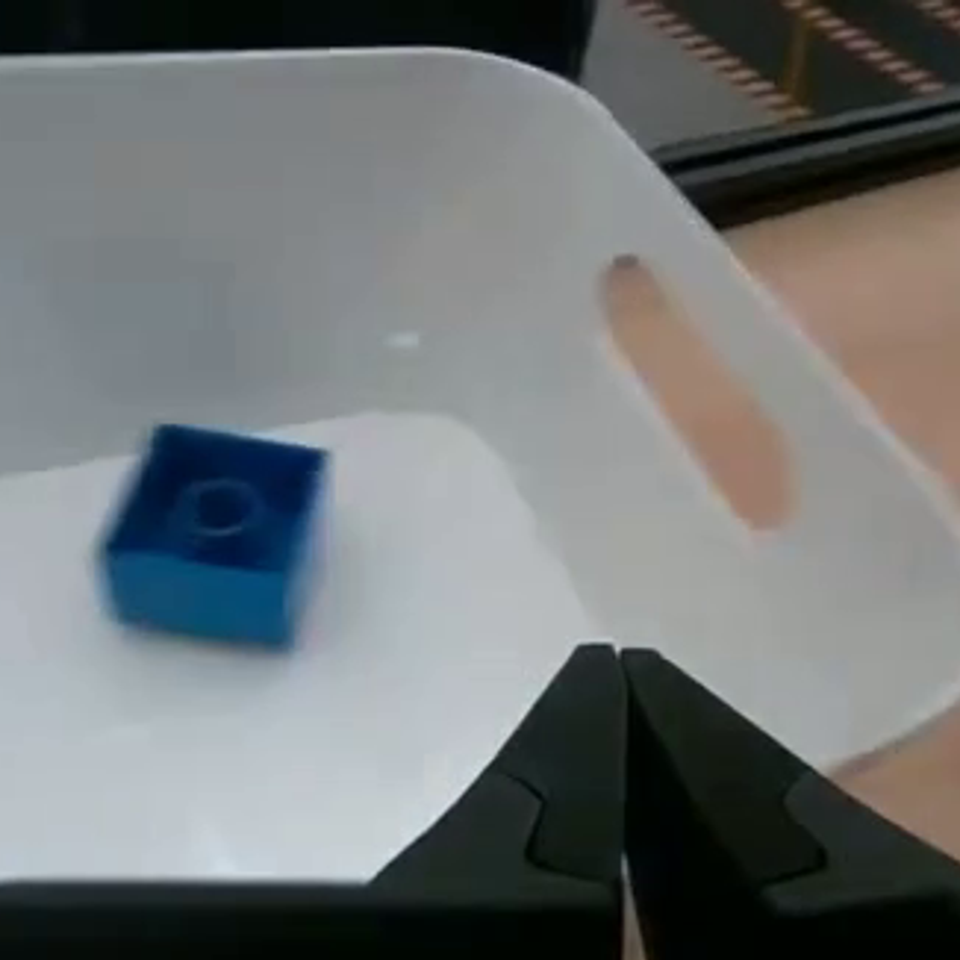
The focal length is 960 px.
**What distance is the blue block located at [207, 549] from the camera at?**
roughly 6.7 inches

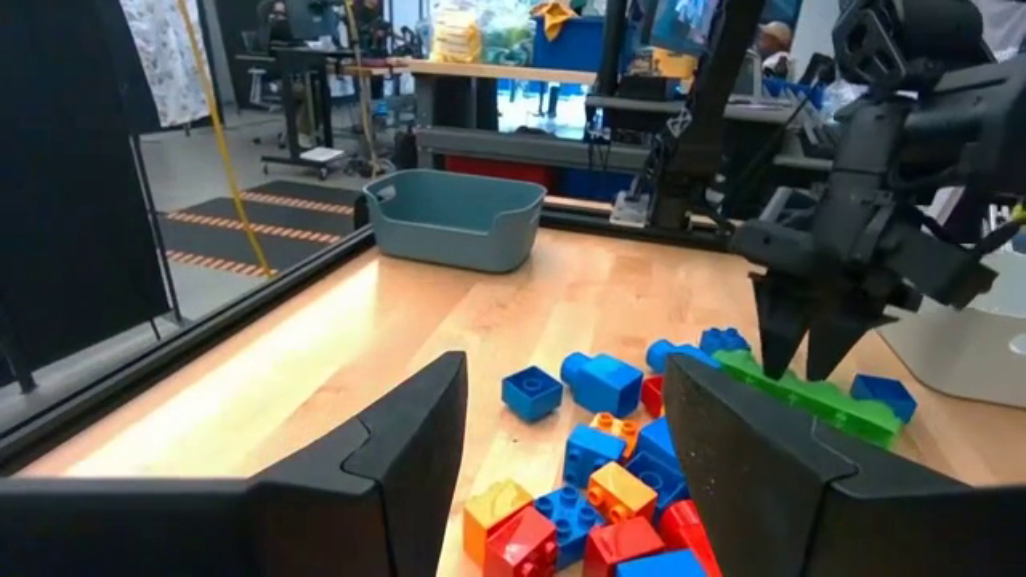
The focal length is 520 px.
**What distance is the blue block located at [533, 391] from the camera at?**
roughly 14.1 inches

